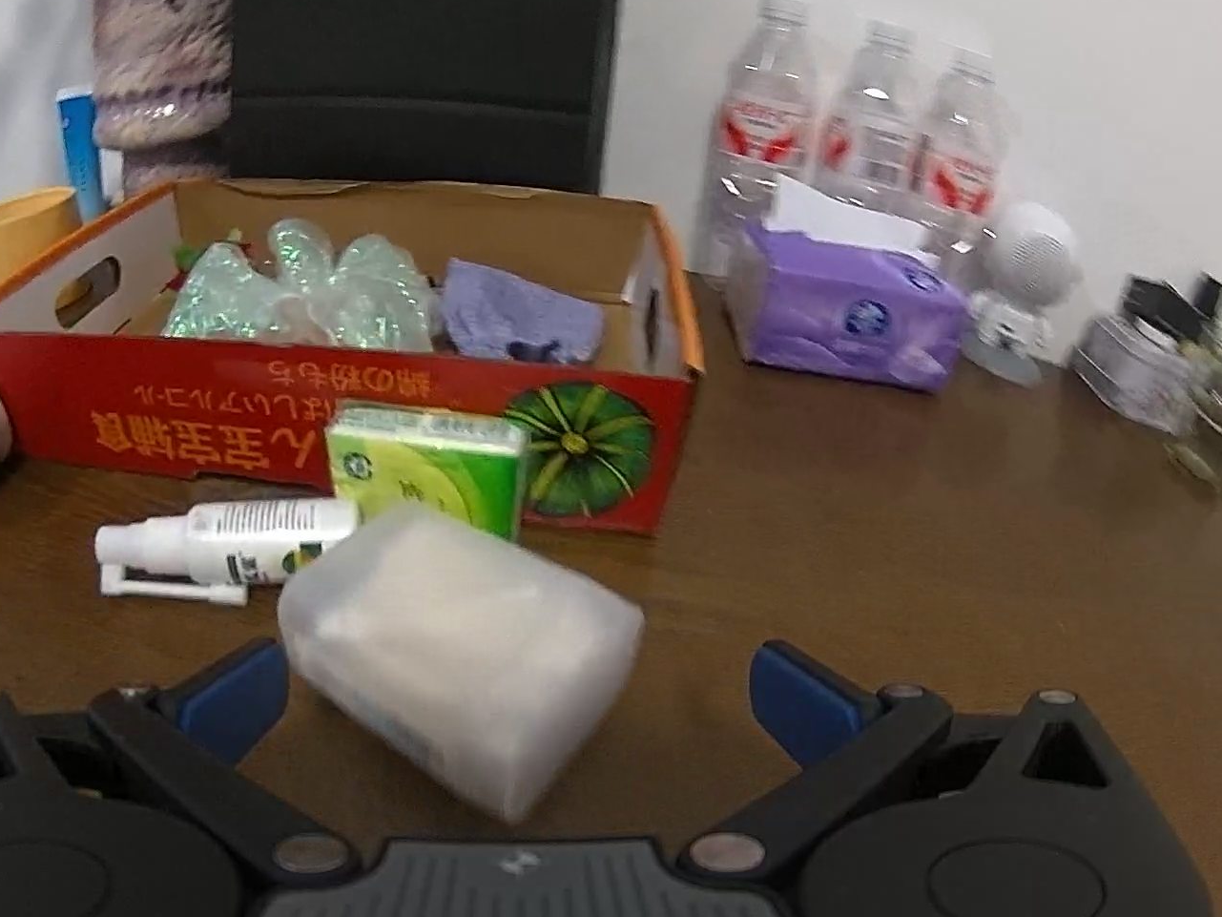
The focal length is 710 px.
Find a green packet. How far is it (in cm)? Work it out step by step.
Location: (460, 466)
Edges: (328, 455), (525, 481)
Size in pixels = sqrt((525 - 328)**2 + (481 - 455)**2) = 199 px
Real size ~ 6.6 cm
Distance from the camera = focal length * real size / size in pixels = 710 * 6.6 / 199 = 23.5 cm
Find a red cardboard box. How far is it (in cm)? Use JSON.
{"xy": [89, 385], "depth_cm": 24.8}
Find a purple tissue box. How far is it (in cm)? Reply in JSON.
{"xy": [815, 306], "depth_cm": 36.6}
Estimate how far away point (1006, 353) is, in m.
0.441
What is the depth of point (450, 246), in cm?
42.8
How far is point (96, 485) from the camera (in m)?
0.270
